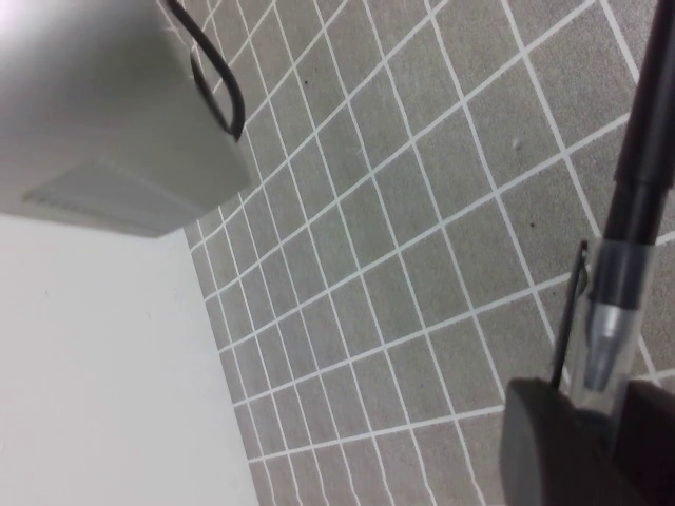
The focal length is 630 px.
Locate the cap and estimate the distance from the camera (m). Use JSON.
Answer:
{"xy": [603, 317], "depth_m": 0.103}

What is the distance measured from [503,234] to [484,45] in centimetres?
9.5

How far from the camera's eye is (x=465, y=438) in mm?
369

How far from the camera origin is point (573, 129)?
0.286 meters

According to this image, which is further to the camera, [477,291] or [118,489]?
[118,489]

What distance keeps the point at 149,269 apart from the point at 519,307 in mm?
424

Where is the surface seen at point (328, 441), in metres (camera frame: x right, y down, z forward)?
(-0.004, 0.137, 0.490)

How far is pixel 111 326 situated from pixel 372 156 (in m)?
0.330

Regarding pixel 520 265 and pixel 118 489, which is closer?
pixel 520 265

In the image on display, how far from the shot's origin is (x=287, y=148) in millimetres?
485

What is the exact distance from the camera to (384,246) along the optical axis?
40.6cm

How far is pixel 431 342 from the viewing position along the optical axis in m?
0.381

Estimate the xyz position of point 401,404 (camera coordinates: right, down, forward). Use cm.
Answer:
(4.4, 9.1, 41.2)

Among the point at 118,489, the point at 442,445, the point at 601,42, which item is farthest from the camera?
the point at 118,489

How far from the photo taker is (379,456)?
1.441 feet

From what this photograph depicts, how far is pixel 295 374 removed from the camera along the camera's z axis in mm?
518

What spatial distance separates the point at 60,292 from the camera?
1.919ft

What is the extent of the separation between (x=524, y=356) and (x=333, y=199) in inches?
6.99
